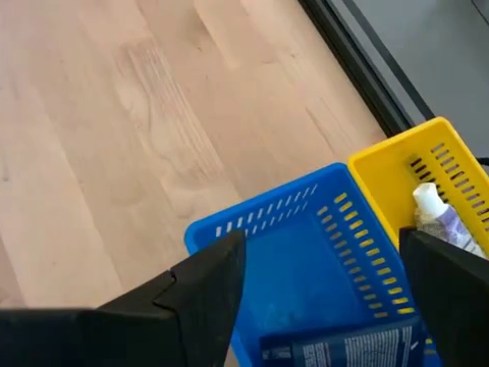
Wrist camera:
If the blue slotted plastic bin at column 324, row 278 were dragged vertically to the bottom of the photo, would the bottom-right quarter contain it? yes
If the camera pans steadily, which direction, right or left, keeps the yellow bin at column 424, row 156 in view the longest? right
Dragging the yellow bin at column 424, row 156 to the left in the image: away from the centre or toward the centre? toward the centre
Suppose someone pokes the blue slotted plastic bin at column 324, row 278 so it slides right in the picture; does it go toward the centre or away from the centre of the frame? away from the centre
